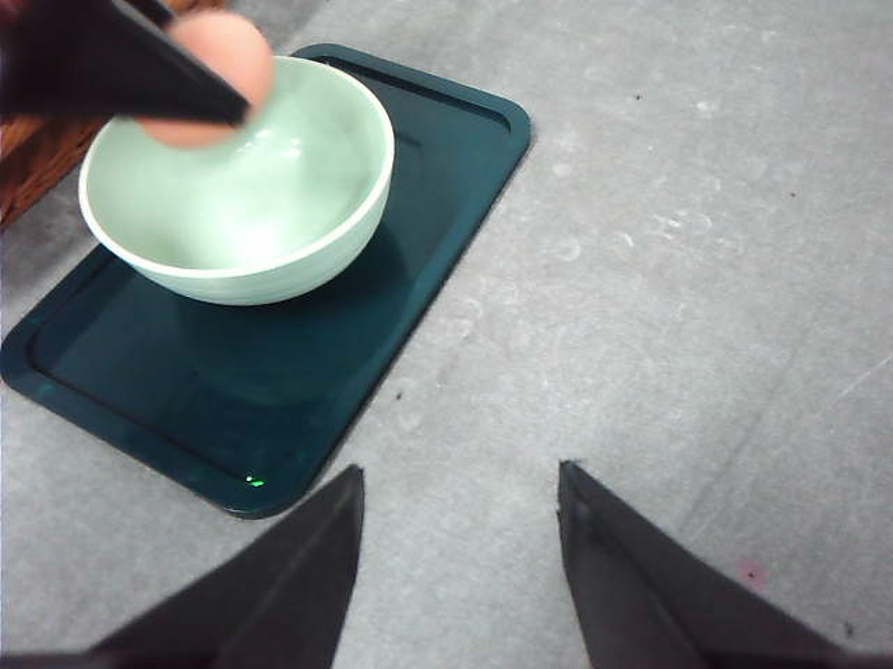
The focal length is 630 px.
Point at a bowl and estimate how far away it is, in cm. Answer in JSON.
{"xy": [249, 219], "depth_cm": 32.0}
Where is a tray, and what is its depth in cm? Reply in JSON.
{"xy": [237, 400], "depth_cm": 27.8}
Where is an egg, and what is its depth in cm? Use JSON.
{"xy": [225, 41], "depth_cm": 20.7}
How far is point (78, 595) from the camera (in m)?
0.240
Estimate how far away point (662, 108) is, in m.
0.378
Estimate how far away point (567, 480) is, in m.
0.117
